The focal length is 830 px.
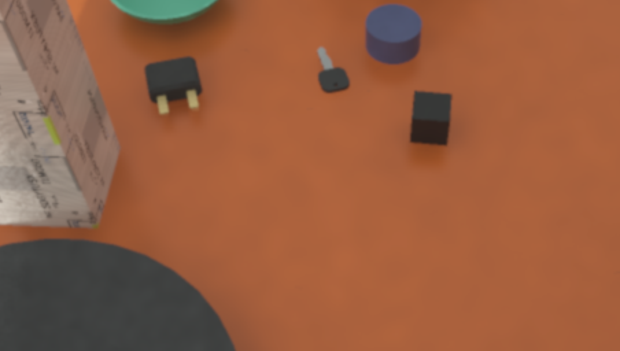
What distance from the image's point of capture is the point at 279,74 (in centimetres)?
66.3

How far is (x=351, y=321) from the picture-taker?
1.725 ft

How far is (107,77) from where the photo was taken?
2.193ft

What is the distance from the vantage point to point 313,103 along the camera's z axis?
0.642 metres

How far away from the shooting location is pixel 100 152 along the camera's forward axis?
0.581 meters

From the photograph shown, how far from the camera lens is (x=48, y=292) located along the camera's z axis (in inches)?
21.22

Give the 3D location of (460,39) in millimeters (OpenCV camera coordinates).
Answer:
(123, -112, 679)

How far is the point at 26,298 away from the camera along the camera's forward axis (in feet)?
1.766

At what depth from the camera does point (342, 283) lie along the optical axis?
543mm

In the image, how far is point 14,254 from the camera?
0.547 meters

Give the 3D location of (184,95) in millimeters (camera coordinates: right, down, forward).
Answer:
(-94, -60, 645)
